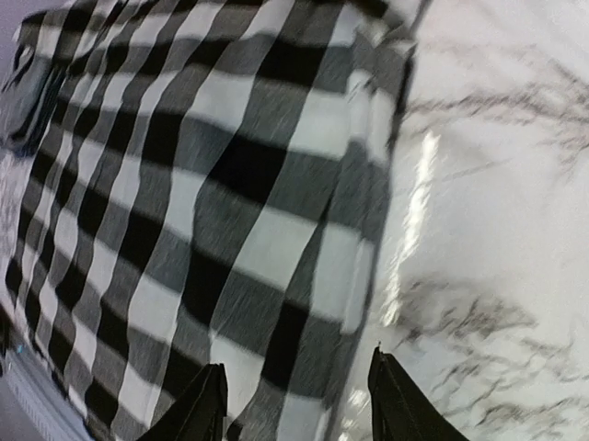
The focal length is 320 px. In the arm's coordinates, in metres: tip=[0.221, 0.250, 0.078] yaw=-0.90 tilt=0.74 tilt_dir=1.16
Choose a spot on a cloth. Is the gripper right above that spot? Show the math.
Cloth: at (205, 199)
Going straight down, the gripper lands at: (323, 352)
Offset right in the picture: about -0.072 m
Offset up in the picture: about 0.077 m
Picture right, in the arm's axes = (cos(yaw), sin(yaw)) = (cos(-0.90), sin(-0.90)) = (0.622, -0.783)
Picture up, in the arm's axes = (-sin(yaw), cos(yaw)) = (0.783, 0.622)
Move = offset right * picture right + offset up * picture up = -0.072 * (0.622, -0.783) + 0.077 * (0.783, 0.622) = (0.016, 0.104) m
Goal = tip + move = (0.221, 0.250) + (0.016, 0.104) = (0.237, 0.354) m
Length of the move = sqrt(0.016^2 + 0.104^2) = 0.105 m
Lined up (within 0.02 m)? 0.105 >= 0.02, so no
